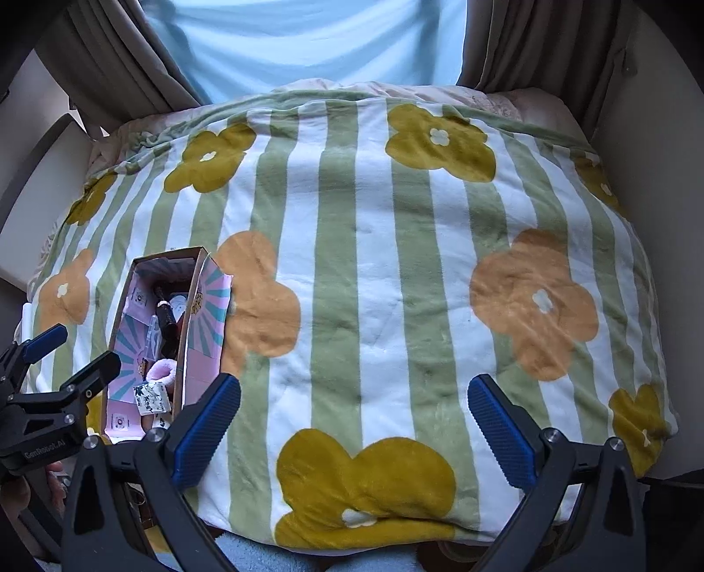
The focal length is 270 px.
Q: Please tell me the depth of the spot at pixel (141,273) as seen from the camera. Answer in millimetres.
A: Roughly 382 millimetres.
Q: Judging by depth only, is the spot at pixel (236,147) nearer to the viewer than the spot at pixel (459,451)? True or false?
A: False.
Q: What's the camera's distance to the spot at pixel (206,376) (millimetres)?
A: Roughly 349 millimetres.
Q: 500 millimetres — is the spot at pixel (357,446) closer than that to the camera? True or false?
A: True.
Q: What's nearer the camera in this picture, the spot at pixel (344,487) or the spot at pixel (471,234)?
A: The spot at pixel (344,487).
